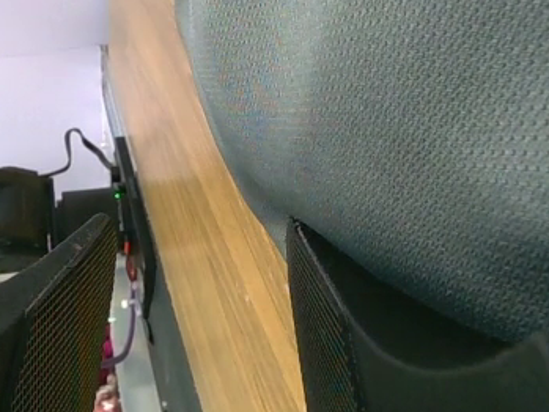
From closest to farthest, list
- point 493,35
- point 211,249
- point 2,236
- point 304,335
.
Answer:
point 493,35 → point 304,335 → point 211,249 → point 2,236

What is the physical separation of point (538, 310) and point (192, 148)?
244 mm

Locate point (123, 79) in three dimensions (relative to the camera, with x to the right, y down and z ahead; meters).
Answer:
(-0.146, -0.122, 0.579)

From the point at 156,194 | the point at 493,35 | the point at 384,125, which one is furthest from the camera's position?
the point at 156,194

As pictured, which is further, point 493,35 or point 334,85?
point 334,85

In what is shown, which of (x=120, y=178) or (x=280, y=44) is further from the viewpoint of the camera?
(x=120, y=178)

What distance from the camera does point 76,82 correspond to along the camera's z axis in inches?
30.14

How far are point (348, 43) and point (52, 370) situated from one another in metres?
0.071

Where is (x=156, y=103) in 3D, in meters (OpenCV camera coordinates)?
(-0.080, -0.069, 0.408)

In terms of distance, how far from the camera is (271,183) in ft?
0.474

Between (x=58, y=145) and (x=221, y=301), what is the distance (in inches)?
23.79

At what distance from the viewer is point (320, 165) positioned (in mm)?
121

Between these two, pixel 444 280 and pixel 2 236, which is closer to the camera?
pixel 444 280

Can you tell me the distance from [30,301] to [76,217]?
475 millimetres

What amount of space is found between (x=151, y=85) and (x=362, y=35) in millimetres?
335

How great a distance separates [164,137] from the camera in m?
0.386

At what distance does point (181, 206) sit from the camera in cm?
35.4

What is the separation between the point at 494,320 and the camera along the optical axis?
0.294 feet

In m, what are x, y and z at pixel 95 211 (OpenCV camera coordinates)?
(-0.163, 0.005, 0.552)

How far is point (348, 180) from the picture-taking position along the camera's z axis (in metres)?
0.114

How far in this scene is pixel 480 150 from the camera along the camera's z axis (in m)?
0.085

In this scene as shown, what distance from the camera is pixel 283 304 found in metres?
0.203
